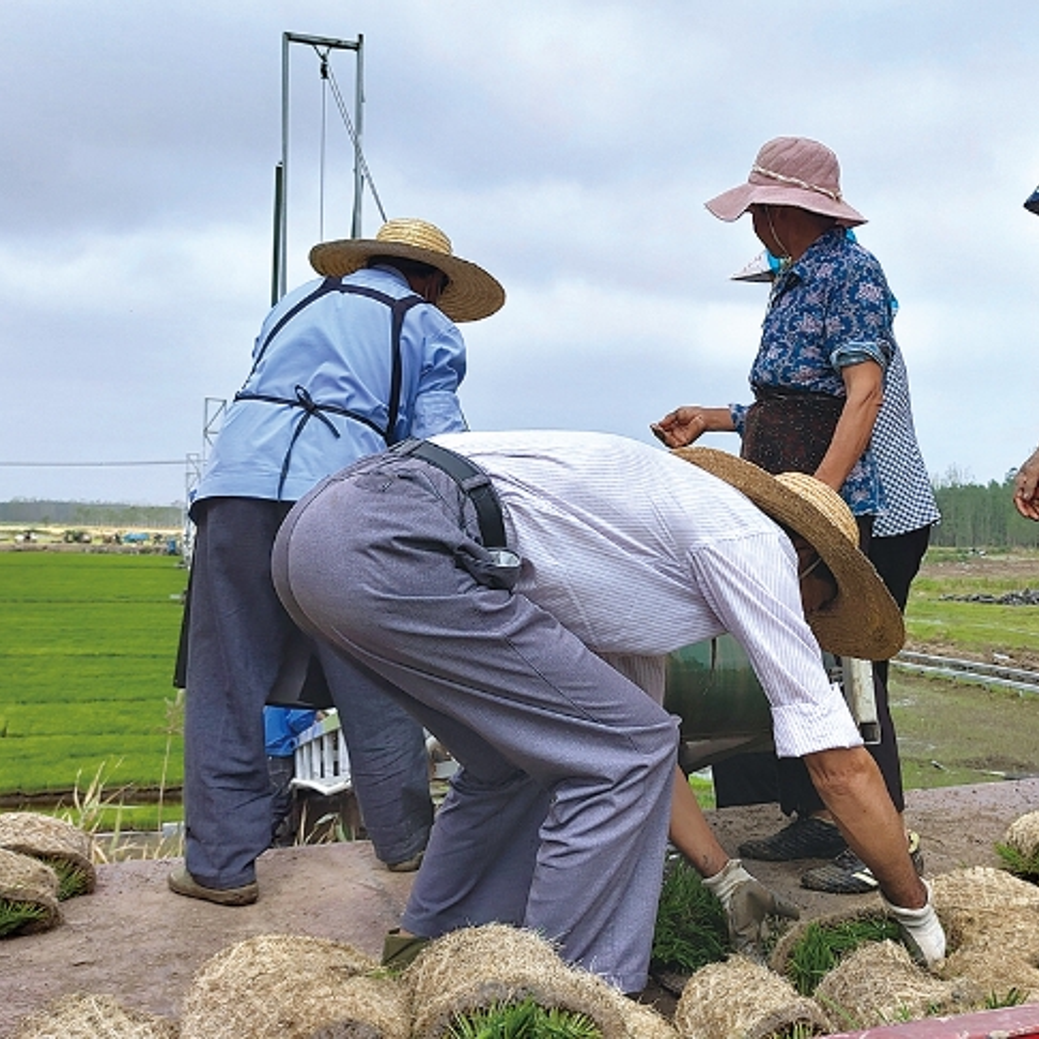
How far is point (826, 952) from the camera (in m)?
2.518
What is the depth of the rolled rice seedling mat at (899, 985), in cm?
212.5
